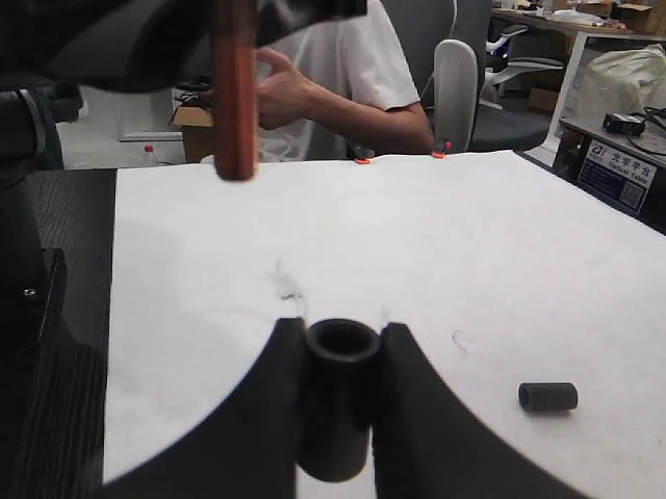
Q1. Let's figure out how wide the sleeve at pixel <546, 395> is. [cm]
A1. 1.8 centimeters

Q2. how long the sleeve at pixel <546, 395> in real life
[cm]
A2. 3.8 centimeters

